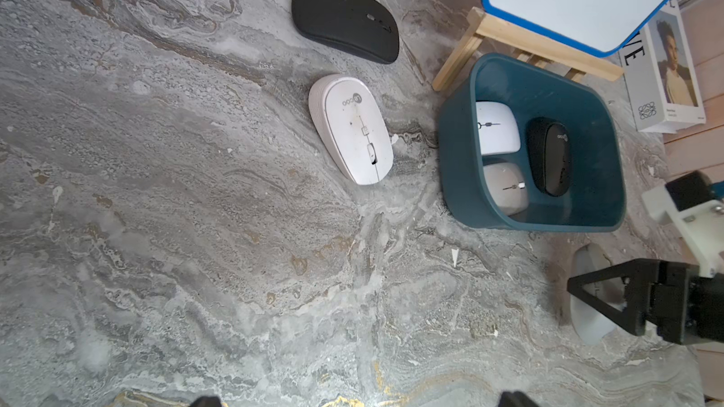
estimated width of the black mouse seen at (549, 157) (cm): 5.4
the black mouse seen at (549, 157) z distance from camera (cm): 37.2
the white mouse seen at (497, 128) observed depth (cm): 33.1
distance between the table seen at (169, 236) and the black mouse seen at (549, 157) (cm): 40.9
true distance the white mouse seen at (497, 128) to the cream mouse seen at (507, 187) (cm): 6.1
